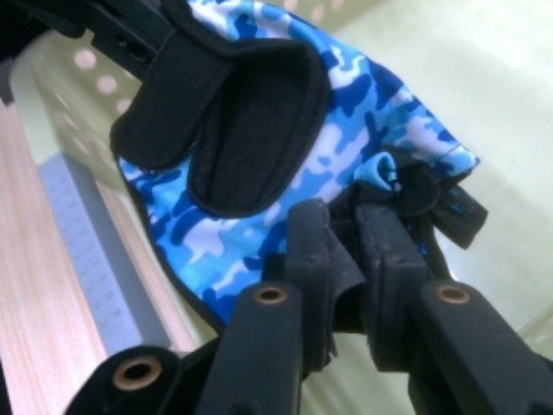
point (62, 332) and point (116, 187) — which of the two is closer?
point (116, 187)

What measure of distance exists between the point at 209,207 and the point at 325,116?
0.045 meters

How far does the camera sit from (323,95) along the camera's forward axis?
11.4cm

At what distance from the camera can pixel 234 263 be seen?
0.120m

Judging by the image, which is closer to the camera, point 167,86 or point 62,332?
point 167,86

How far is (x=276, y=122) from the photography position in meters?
0.120

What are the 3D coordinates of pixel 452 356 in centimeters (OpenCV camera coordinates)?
(2.5, 2.1, 5.4)

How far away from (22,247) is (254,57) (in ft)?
0.643

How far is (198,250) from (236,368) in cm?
7.7

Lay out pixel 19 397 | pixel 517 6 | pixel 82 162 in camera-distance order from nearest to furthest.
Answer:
pixel 82 162 → pixel 19 397 → pixel 517 6

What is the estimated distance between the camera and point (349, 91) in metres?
0.113

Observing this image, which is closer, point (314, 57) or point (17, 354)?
point (314, 57)

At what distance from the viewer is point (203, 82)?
0.121 meters

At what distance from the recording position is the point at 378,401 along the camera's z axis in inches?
6.17

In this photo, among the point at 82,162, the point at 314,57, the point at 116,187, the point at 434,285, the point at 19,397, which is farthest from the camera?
the point at 19,397

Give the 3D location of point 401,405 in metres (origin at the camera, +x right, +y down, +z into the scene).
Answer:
(0.050, 0.079, 0.154)

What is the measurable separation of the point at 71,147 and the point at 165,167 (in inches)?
1.78

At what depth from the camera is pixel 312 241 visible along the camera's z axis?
78mm

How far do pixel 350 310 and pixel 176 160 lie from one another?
0.076 meters

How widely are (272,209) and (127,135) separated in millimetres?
55

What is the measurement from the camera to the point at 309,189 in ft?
0.373

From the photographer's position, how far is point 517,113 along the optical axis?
7.59 inches

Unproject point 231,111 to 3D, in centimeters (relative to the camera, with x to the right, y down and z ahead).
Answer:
(-1.4, -3.0, 12.4)
